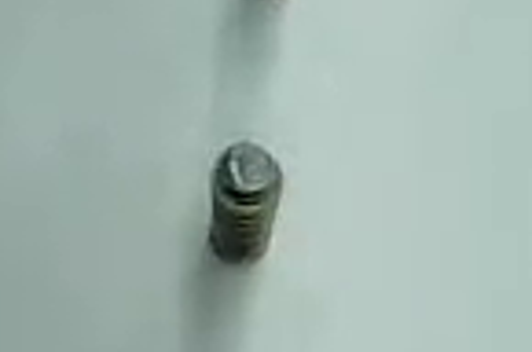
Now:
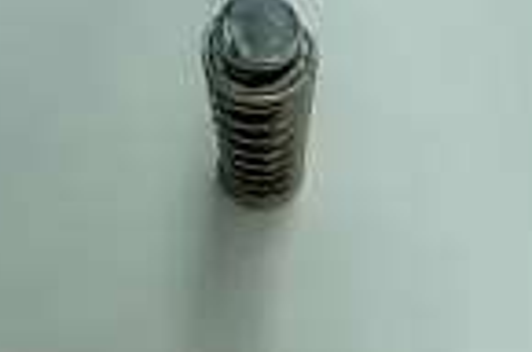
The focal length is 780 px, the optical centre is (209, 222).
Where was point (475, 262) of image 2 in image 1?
[398, 320]
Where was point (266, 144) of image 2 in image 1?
[247, 229]
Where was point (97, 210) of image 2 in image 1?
[116, 268]
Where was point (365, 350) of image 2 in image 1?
out of view
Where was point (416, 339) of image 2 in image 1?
out of view
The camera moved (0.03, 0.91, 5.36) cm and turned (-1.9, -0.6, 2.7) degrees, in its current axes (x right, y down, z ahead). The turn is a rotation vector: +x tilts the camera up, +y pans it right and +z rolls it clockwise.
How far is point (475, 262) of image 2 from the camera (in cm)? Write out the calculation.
Same point in image 1: (398, 320)
Lens distortion: too large to triangulate
Depth ≈ 15.1 cm
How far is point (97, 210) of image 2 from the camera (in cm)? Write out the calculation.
Same point in image 1: (116, 268)
Lens distortion: small
With the camera's turn undone = (116, 268) rotated by (1.9, 0.6, -2.7) degrees = (126, 246)
Disparity in y = 246 − 210 = 36 px
Pixels from centre = 246 − 222 = 24 px
Depth = (focal length × move down − pixels from centre × move ahead) ÷ disparity = (780 × 0.91 − 24 × 5.36) ÷ 36 = (709.8 − 128.64) ÷ 36 = 581.16 ÷ 36 = 16.1 cm
